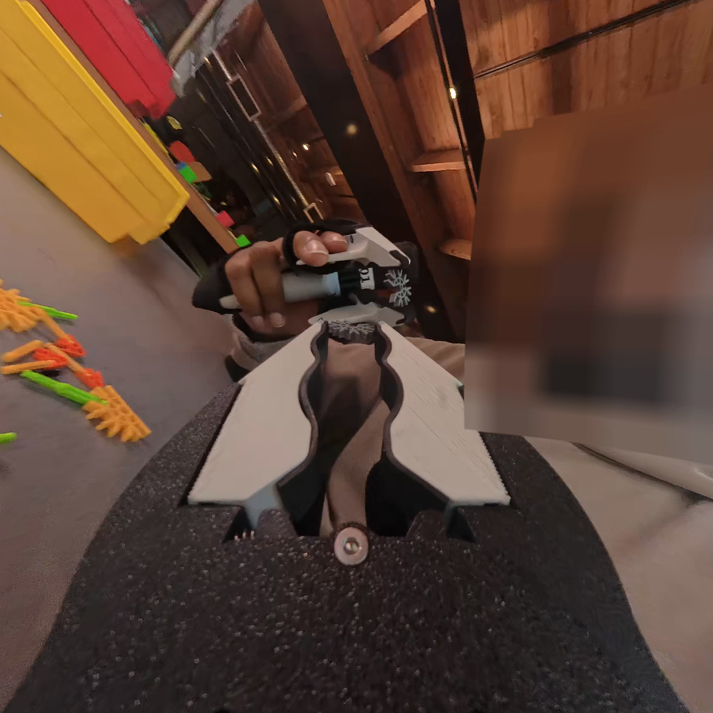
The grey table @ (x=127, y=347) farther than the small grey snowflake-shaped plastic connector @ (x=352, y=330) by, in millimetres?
It's 91 mm farther away.

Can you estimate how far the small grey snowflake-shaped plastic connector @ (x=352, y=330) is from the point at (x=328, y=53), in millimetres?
Roughly 4502 mm in a straight line.

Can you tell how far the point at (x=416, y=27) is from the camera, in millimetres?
2883 mm, roughly.

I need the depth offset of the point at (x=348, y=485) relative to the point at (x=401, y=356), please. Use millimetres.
The point at (x=348, y=485) sits 230 mm further back.

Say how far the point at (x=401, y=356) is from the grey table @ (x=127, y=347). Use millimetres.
It comes to 237 mm.

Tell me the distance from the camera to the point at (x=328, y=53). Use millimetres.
It's about 3235 mm away.

